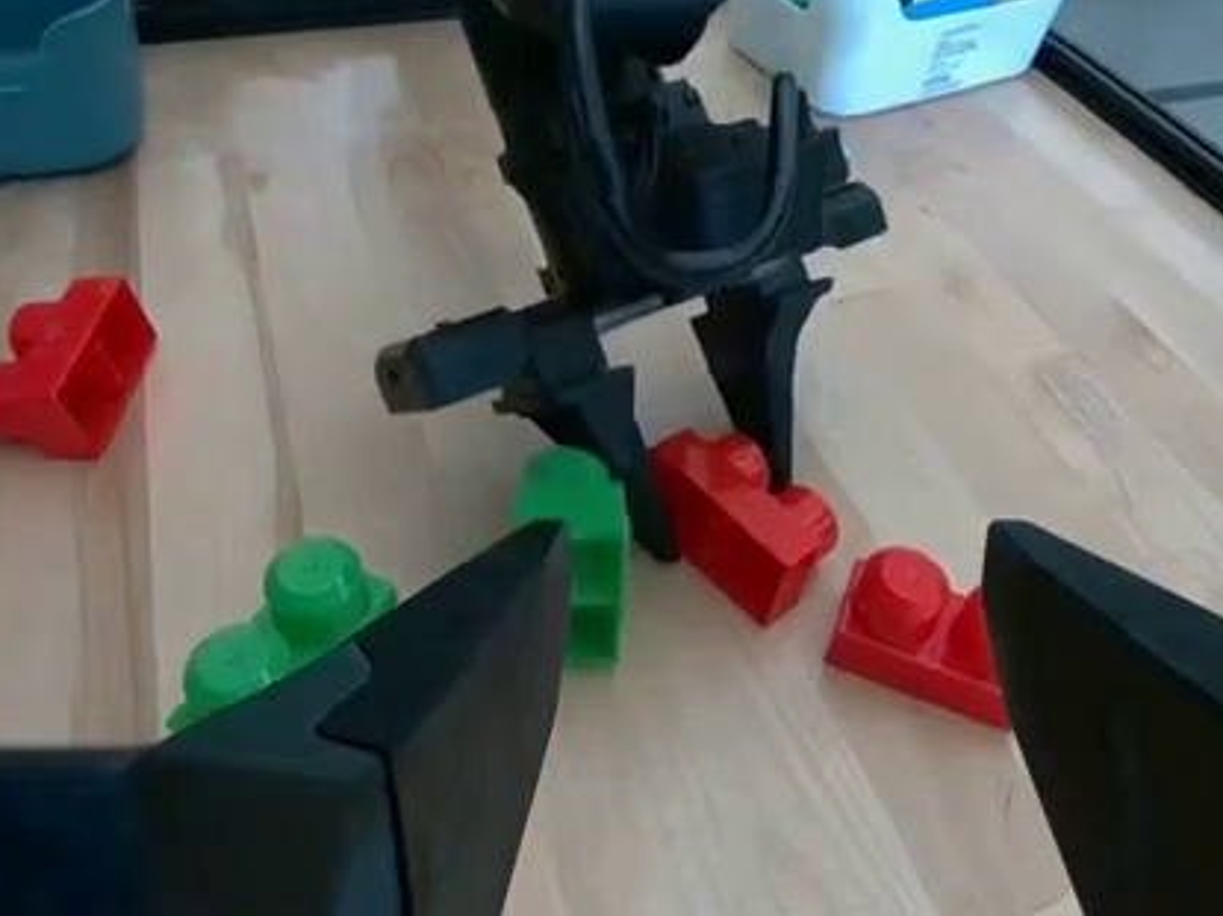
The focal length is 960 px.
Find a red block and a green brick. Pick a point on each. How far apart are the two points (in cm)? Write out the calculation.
Red block: at (48, 399), depth ~ 31.1 cm
Green brick: at (573, 493), depth ~ 28.4 cm
Gap in the image plane ~ 17.8 cm
Depth gap = 31.1 - 28.4 = 2.7 cm
Straight-line distance = sqrt(gap in the image plane**2 + depth gap**2) = sqrt(17.8**2 + 2.7**2) = 18.0 cm
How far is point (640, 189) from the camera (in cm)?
27.3
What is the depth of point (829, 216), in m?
0.337
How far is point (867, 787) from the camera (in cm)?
27.9
